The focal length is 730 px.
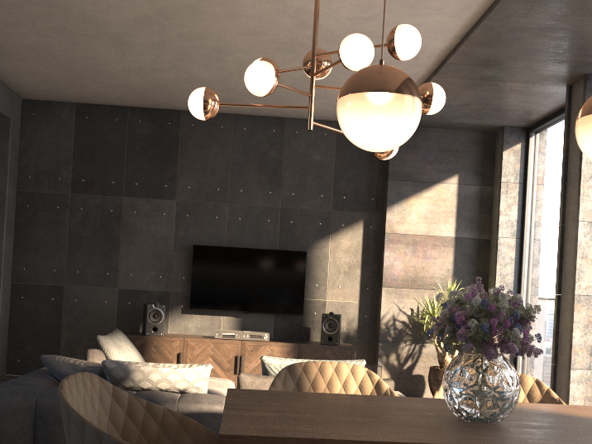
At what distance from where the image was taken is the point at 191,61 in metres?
6.52

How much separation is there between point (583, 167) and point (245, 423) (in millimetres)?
4985

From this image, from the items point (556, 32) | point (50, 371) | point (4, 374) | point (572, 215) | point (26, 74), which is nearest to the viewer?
point (50, 371)

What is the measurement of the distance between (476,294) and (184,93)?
6.01m

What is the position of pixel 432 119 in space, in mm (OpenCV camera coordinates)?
(1445, -1081, 7890)

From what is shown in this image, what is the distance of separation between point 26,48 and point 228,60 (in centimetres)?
174

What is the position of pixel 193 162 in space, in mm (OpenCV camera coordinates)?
(-1143, -660, 8254)

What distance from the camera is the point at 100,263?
8.08 metres

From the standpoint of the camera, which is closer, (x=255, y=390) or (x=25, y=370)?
(x=255, y=390)

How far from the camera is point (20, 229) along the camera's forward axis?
8.06 meters

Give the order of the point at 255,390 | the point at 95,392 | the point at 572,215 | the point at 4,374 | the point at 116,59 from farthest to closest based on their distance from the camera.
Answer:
the point at 4,374
the point at 116,59
the point at 572,215
the point at 255,390
the point at 95,392

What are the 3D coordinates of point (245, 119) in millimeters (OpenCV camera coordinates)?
(-572, -1145, 8340)

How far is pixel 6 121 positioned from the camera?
7.87m

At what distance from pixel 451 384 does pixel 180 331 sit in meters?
6.36

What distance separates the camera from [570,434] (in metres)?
1.89

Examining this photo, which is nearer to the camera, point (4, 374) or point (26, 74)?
point (26, 74)

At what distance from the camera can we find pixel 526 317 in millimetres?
1983

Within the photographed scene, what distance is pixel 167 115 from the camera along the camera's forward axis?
8285mm

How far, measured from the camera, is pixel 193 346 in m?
7.56

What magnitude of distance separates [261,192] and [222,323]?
154cm

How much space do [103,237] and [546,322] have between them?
15.7 feet

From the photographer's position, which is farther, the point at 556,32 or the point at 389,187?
the point at 389,187

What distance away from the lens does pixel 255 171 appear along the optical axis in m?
8.30
